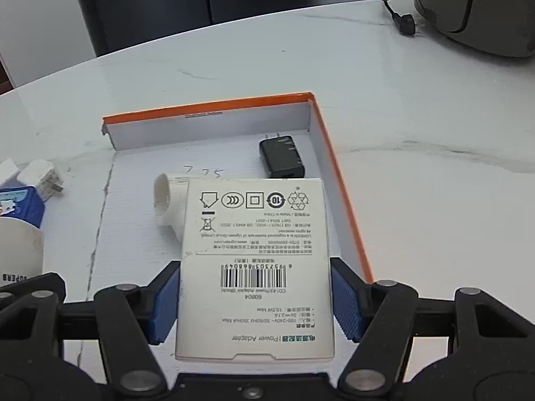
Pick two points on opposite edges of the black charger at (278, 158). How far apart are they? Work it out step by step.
True size: about 3.6 cm
Edges: (262, 162), (299, 155)
Size in the image = sqrt((299 - 262)^2 + (162 - 155)^2) = 38 px
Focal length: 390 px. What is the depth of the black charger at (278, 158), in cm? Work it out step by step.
Distance from the camera = focal length * true size / size in the image = 390 * 3.6 / 38 = 36.9 cm
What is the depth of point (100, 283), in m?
0.313
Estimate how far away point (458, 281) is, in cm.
28.7
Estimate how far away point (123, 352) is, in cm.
6.5
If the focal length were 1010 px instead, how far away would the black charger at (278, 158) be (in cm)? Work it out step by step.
Distance from the camera = focal length * true size / size in the image = 1010 * 3.6 / 38 = 95.7 cm
